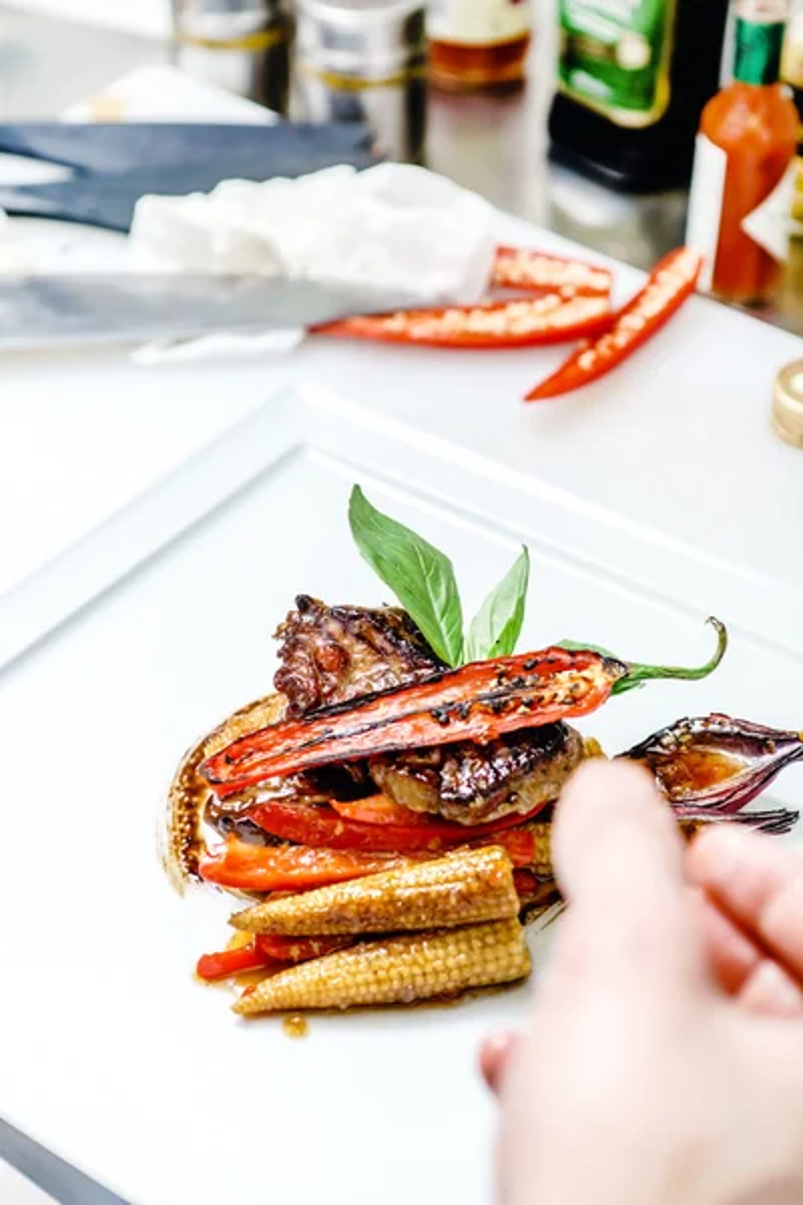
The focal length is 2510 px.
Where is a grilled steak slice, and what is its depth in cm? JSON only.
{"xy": [482, 774], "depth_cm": 64.4}
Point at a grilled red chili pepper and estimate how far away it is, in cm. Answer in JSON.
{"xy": [442, 709], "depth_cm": 64.9}
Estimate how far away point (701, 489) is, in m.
0.792
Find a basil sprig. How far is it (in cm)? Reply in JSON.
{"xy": [438, 587], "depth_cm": 68.4}
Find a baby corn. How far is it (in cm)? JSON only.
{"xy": [396, 971], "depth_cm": 63.8}
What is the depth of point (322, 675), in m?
0.679
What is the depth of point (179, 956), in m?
0.657
